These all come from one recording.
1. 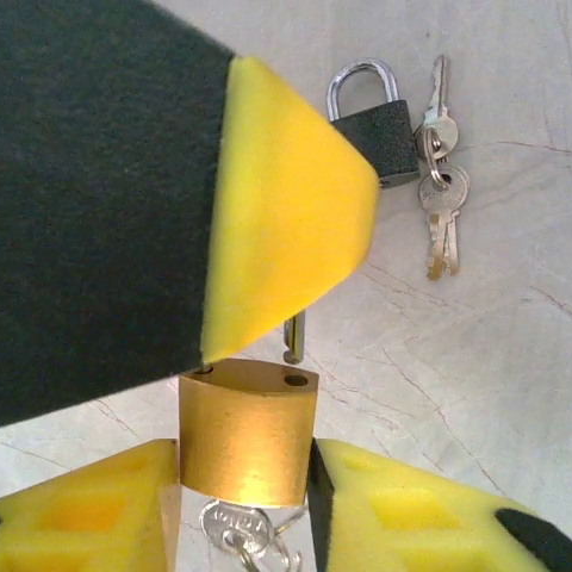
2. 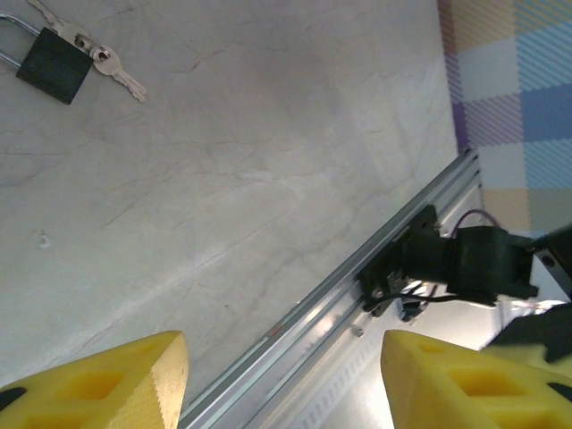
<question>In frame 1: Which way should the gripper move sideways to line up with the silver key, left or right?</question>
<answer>right</answer>
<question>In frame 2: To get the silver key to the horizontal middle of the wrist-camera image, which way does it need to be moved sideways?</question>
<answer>right</answer>
